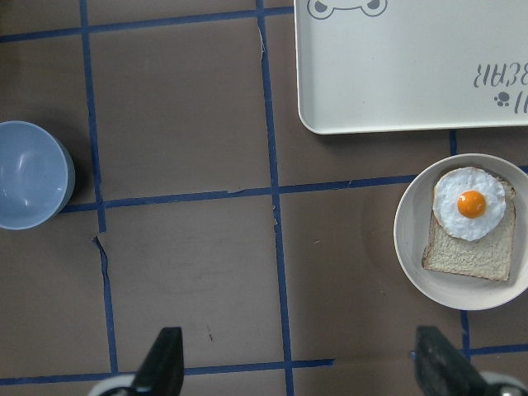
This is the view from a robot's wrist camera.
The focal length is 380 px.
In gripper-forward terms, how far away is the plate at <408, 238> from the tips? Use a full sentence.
The remaining forward travel before the fingers are even with the plate at <408, 238> is 0.344 m.
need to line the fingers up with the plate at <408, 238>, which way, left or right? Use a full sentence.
To line up with the plate at <408, 238>, the gripper must shift right.
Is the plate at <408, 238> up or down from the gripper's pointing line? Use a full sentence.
For pointing at the plate at <408, 238>, the required vertical shift in the tool frame is down.
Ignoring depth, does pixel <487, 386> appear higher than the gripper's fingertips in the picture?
No.
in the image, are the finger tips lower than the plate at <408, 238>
Yes.
